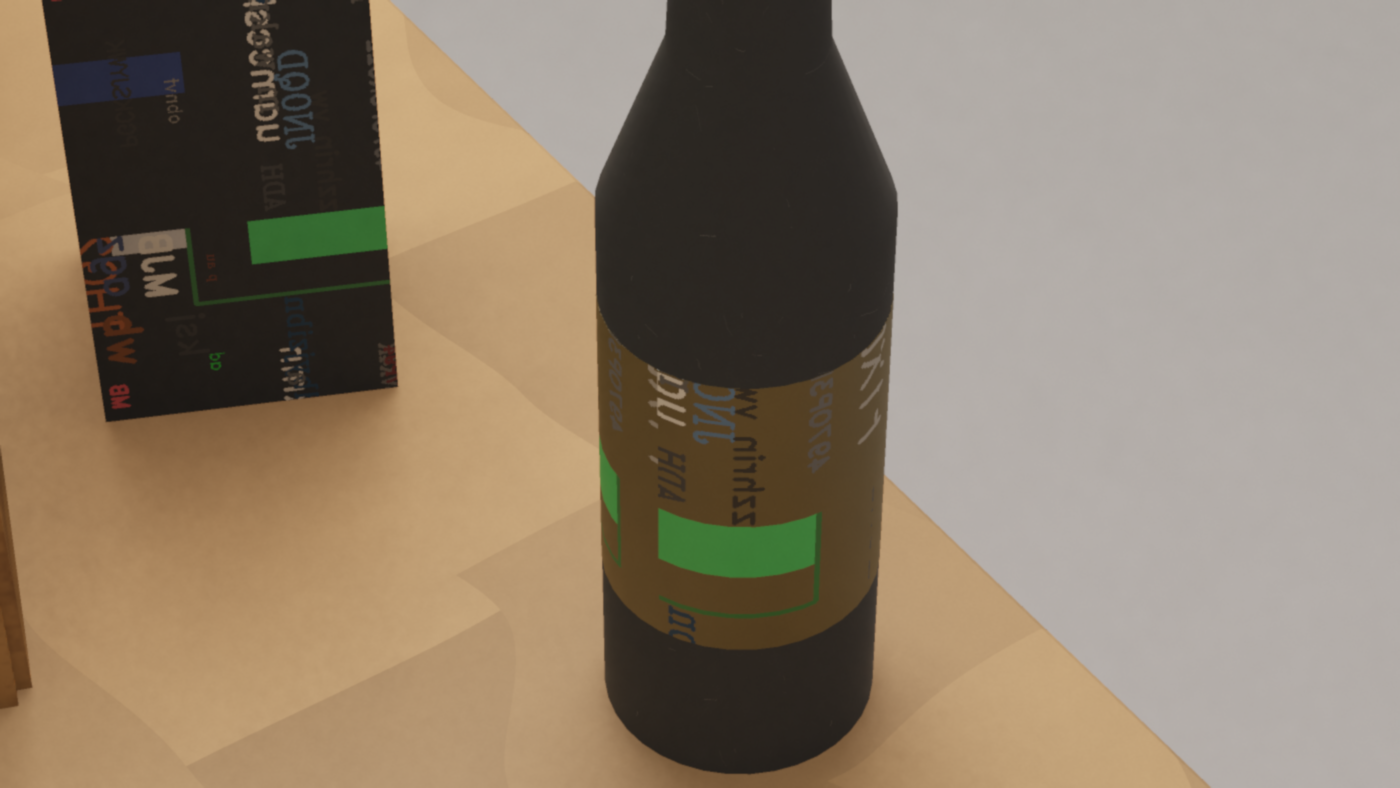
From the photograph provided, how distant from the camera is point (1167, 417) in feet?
6.004

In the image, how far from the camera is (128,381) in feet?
2.792

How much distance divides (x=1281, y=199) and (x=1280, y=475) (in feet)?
0.709

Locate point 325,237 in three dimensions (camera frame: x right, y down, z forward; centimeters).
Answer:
(-8.7, -3.6, 83.2)

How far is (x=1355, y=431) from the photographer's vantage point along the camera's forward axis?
71.77 inches

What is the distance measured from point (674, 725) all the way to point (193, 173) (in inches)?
6.60

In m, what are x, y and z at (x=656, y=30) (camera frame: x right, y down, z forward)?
(-0.025, -0.209, 2.064)

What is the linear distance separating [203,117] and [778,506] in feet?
0.561

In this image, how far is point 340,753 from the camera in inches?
30.86

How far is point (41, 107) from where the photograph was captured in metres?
0.947

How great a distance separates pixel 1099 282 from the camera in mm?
1906

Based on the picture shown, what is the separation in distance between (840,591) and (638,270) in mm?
98

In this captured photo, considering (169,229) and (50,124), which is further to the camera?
(50,124)

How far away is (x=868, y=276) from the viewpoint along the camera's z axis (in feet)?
2.284

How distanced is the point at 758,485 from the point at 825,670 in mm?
64

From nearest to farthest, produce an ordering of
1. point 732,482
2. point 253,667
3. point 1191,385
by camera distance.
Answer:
1. point 732,482
2. point 253,667
3. point 1191,385

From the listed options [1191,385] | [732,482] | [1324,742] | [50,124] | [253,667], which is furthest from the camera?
[1191,385]

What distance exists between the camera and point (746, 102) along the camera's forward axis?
2.195ft

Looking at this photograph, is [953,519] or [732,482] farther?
[953,519]

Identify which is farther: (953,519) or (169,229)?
(953,519)

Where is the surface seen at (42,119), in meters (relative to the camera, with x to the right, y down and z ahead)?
(-0.173, -0.072, 0.944)

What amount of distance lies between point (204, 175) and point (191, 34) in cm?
4.0

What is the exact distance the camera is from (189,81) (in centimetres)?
79.4
